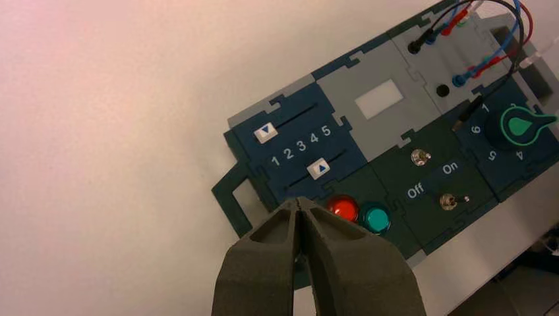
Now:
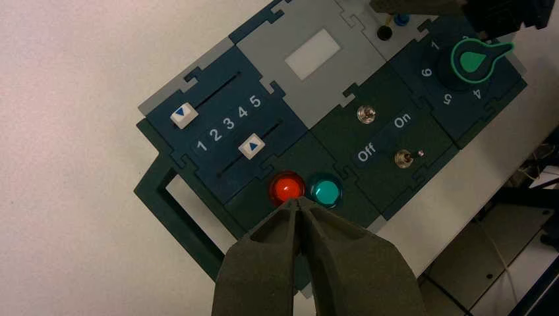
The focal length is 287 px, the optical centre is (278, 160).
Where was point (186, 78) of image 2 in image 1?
[271, 102]
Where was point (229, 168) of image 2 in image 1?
[295, 184]
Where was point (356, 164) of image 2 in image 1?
[405, 199]
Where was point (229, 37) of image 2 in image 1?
[311, 74]
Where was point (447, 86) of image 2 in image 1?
[493, 144]
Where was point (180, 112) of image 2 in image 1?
[265, 130]
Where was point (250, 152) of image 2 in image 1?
[319, 173]
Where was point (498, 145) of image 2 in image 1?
[530, 206]
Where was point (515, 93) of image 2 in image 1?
[555, 160]
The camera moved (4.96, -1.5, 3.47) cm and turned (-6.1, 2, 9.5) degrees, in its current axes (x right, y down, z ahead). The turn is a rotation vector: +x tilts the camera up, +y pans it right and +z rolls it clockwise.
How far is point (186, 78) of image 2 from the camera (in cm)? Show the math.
In image 1: (271, 102)
Lens distortion: small
Without the rotation = (271, 102) rotated by (6.1, -2, -9.5) degrees = (248, 72)
Parallax in x = 248 − 186 = 62 px
Pixels from centre = 248 − 278 = -30 px
Depth = (focal length × move right − pixels from centre × move ahead) / parallax = (287 × 4.96 − (-30) × 3.47) / 62 = (1423.52 − (-104.1)) / 62 = 1527.62 / 62 = 24.6 cm
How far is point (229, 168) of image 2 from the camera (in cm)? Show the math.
In image 1: (295, 184)
Lens distortion: small
Without the rotation = (295, 184) rotated by (6.1, -2, -9.5) degrees = (286, 151)
Parallax in x = 286 − 229 = 57 px
Pixels from centre = 286 − 278 = 8 px
Depth = (focal length × move right − pixels from centre × move ahead) / parallax = (287 × 4.96 − 8 × 3.47) / 57 = (1423.52 − 27.76) / 57 = 1395.76 / 57 = 24.5 cm
